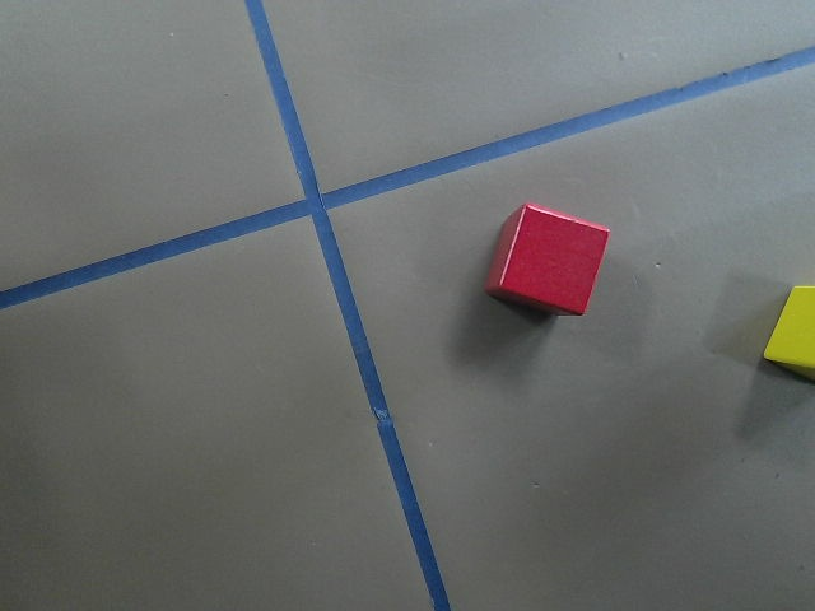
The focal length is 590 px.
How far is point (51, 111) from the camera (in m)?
0.350
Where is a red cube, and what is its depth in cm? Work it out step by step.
Pixel: (549, 259)
Edge pixels: (497, 244), (597, 277)
Apparent span = √((597 - 497)² + (277 - 244)²) = 105 px
Real span ≈ 5.9 cm
Distance from the camera = focal length × real span / apparent span = 590 × 5.9 / 105 = 33.2 cm
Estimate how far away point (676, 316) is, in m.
0.363
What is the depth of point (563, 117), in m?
0.361
